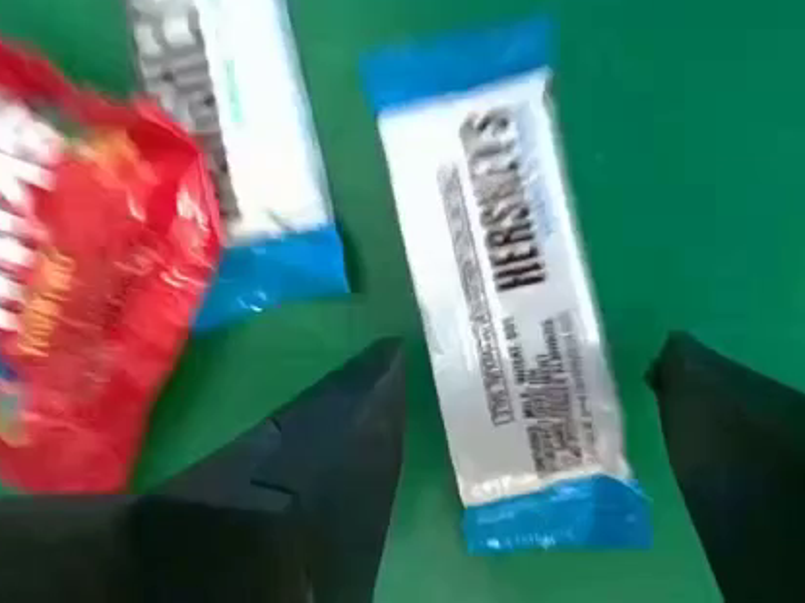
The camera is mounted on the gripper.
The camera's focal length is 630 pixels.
Question: Trading the positions of the red packet located at [12, 284] and the white-and-blue bar, which of them, the white-and-blue bar or the red packet located at [12, 284], moves to the left?
Answer: the white-and-blue bar

Question: The arm nudges the white-and-blue bar directly toward the red packet located at [12, 284]. In which image direction does the white-and-blue bar move, right or left?
Answer: left

